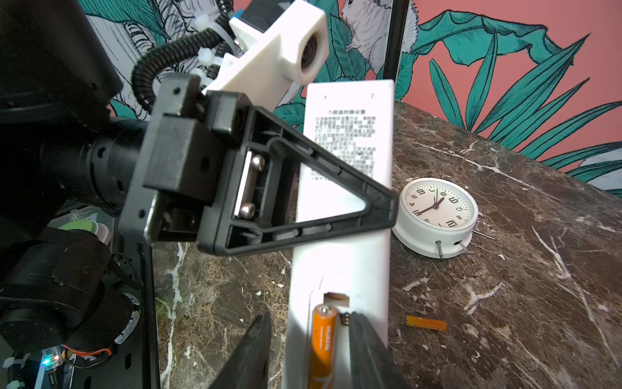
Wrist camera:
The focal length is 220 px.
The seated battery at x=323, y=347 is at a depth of 94 millimeters.
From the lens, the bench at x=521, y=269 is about 296 millimeters away.
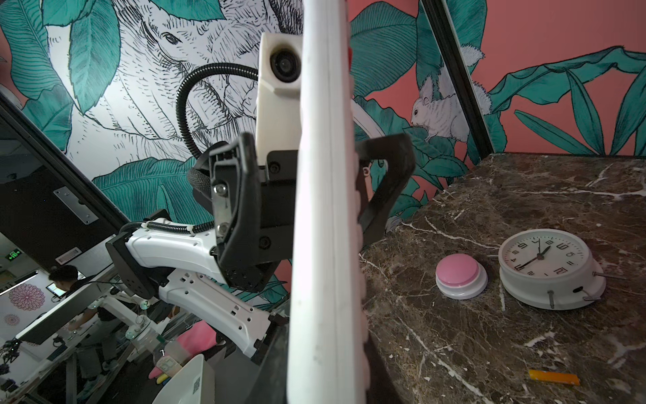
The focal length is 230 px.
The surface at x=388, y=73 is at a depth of 652 millimeters.
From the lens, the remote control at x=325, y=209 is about 62 millimeters away.
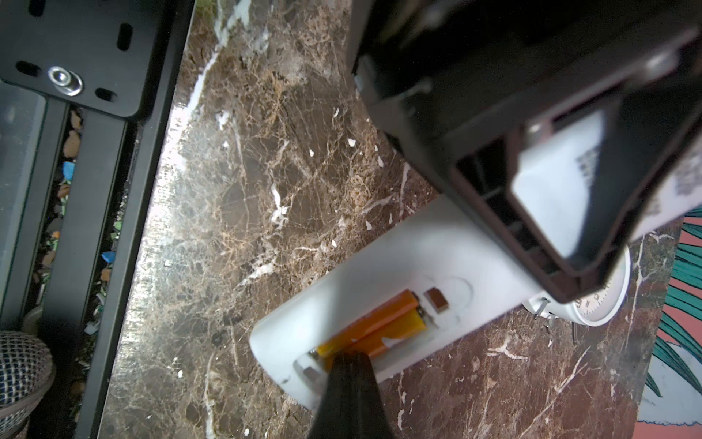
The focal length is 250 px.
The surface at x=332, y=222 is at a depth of 212 millimeters.
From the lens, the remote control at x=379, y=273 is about 84 millimeters away.
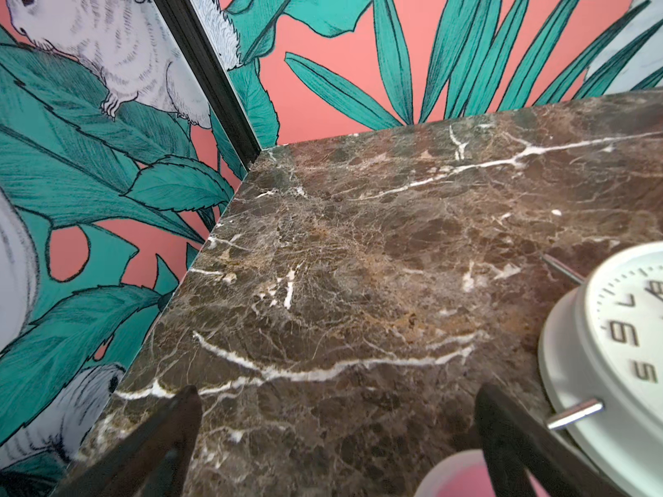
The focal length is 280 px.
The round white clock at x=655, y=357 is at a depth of 119 millimeters.
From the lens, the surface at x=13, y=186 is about 224 millimeters away.
